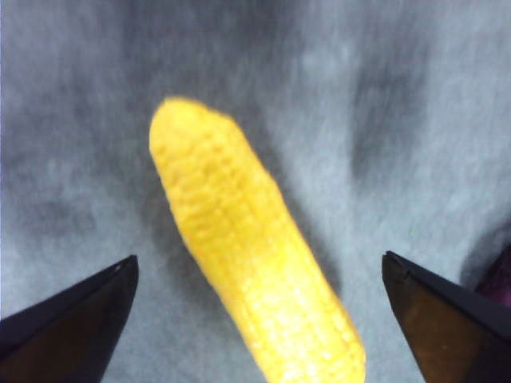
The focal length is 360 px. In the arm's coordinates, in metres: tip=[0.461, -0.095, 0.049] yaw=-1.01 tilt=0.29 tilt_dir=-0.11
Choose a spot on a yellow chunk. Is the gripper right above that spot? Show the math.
Yellow chunk: pixel (238, 230)
Going straight down, the gripper lands at: (261, 265)
Gap right in the image ≈ -0.008 m
Gap up in the image ≈ 0.013 m
Image right, in the arm's axes = (cos(yaw), sin(yaw)) = (cos(-1.01), sin(-1.01)) = (0.532, -0.847)
Image up, in the arm's axes = (-sin(yaw), cos(yaw)) = (0.847, 0.532)
Move = gap right × image right + gap up × image up = -0.008 × (0.532, -0.847) + 0.013 × (0.847, 0.532) = (0.007, 0.014) m
Target = tip + move = (0.461, -0.095) + (0.007, 0.014) = (0.468, -0.081) m
Length of the move = √(0.007² + 0.014²) = 0.016 m
Lined up (within 0.02 m)? 0.016 < 0.02, so yes
